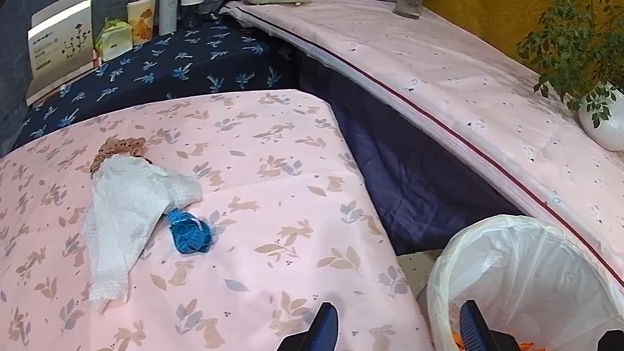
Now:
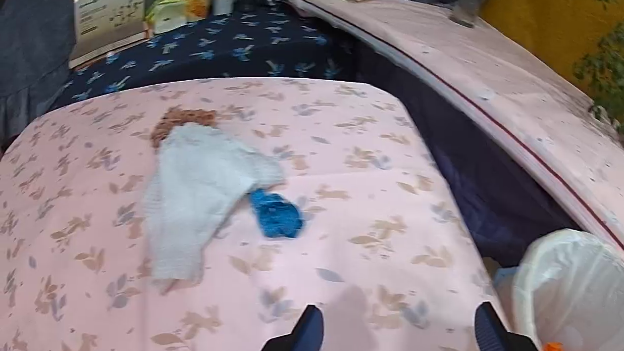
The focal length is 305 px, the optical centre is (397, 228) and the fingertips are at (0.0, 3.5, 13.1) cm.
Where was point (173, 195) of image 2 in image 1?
[104, 223]
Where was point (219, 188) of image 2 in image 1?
[140, 213]
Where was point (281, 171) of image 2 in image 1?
[198, 189]
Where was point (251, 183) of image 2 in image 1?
[166, 205]
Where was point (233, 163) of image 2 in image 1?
[150, 188]
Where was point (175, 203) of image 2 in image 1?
[106, 230]
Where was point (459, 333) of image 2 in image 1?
[364, 336]
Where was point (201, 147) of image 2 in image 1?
[124, 176]
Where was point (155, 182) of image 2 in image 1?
[91, 213]
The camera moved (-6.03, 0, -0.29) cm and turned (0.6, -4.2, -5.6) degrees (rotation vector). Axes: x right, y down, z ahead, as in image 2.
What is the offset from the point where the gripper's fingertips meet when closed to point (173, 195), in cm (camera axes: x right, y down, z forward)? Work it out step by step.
Match in image 1: (104, 223)
Lens distortion: too large to triangulate
Depth by eye ≈ 18.9 cm
Right of the camera ≈ -17.3 cm
Down from the camera ≈ -2.5 cm
Offset = (right, down, depth) − fingertips = (-17.3, -2.5, 18.9) − (0.0, 3.5, 13.1) = (-17.3, -6.0, 5.8) cm
Is that point where the fingertips would close? no
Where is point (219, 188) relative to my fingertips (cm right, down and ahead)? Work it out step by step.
Match in image 1: (140, 213)
Lens distortion: too large to triangulate
Depth by eye ≈ 20.4 cm
Right of the camera ≈ -13.6 cm
Down from the camera ≈ -3.1 cm
Offset = (right, down, depth) − fingertips = (-13.6, -3.1, 20.4) − (0.0, 3.5, 13.1) = (-13.6, -6.6, 7.3) cm
Is that point where the fingertips would close? no
